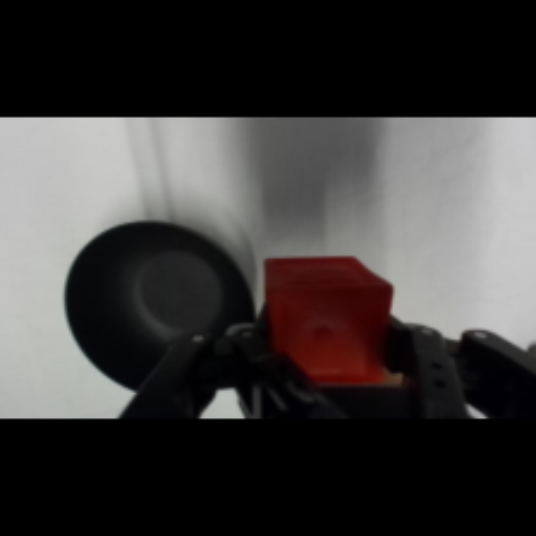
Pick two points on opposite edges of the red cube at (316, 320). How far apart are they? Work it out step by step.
True span: about 5.2 cm
Endpoints: (269, 320), (386, 320)
Span in the image = 386 - 269 = 117 px
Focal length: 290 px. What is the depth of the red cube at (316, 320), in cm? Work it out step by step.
Distance from the camera = focal length * true span / span in the image = 290 * 5.2 / 117 = 12.9 cm
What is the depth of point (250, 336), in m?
0.114
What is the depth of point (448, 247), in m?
0.291
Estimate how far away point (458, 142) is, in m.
0.264
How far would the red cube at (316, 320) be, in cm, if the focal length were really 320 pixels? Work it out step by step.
Distance from the camera = focal length * true span / span in the image = 320 * 5.2 / 117 = 14.2 cm
